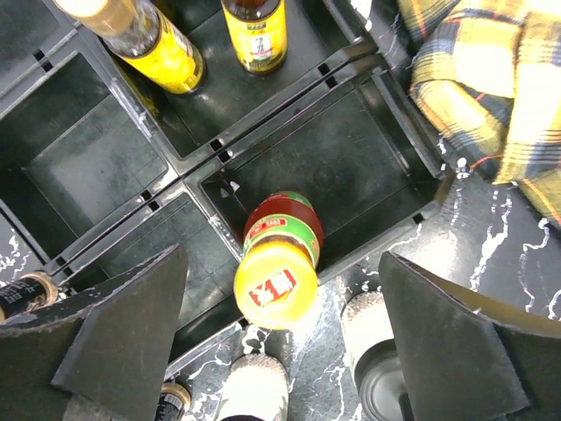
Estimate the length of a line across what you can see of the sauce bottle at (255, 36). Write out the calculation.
Physical span ≈ 4.2 cm
Endpoints: (230, 36), (287, 36)
Apparent span = 287 - 230 = 57 px
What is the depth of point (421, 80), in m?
0.254
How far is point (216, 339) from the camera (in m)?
0.267
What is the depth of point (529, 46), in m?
0.251
